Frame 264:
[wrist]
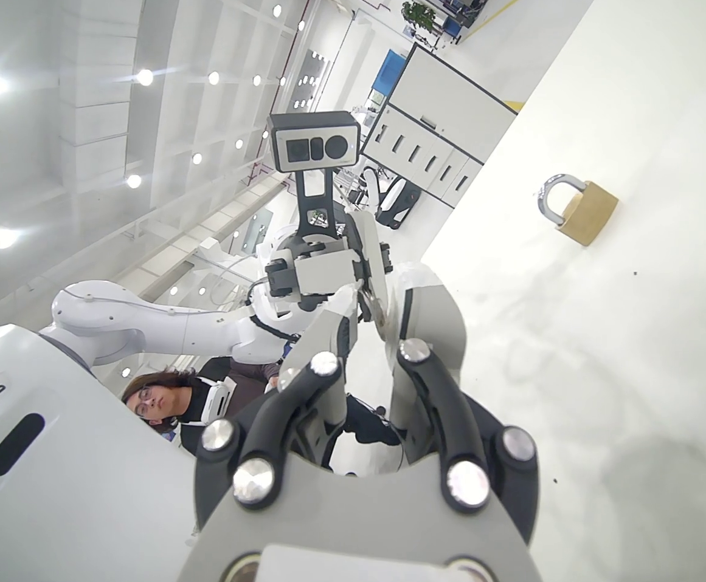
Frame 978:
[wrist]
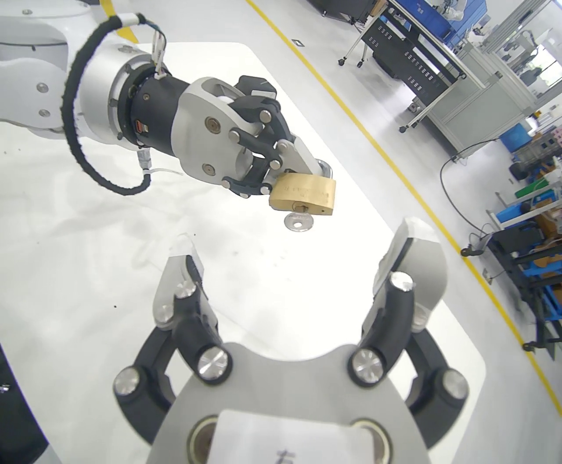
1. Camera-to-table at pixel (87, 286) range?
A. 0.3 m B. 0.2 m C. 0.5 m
B. 0.2 m
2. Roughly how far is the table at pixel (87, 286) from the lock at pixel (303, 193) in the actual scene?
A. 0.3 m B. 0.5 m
A. 0.3 m
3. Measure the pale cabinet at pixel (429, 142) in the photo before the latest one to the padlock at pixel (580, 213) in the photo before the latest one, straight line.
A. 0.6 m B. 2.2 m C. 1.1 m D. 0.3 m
B. 2.2 m
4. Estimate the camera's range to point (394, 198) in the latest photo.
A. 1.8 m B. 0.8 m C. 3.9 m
A. 1.8 m
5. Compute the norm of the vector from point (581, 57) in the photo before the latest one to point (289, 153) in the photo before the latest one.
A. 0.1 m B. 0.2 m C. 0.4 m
C. 0.4 m
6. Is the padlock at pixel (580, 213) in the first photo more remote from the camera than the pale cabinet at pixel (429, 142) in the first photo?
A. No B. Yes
A. No
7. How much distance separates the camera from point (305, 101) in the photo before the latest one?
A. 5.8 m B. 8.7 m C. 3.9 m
A. 5.8 m
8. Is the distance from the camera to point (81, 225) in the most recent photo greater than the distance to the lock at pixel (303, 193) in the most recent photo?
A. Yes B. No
A. Yes
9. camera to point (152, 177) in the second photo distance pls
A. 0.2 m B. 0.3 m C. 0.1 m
B. 0.3 m
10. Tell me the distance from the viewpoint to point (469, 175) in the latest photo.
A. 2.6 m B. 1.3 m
A. 2.6 m
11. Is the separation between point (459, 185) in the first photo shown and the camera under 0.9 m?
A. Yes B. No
B. No
